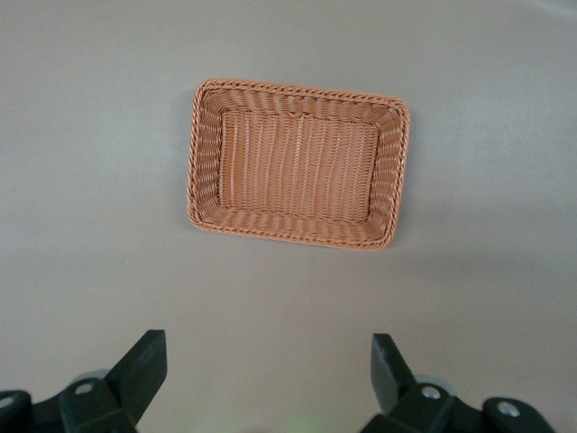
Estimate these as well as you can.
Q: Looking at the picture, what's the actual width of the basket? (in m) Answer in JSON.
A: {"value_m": 0.344}
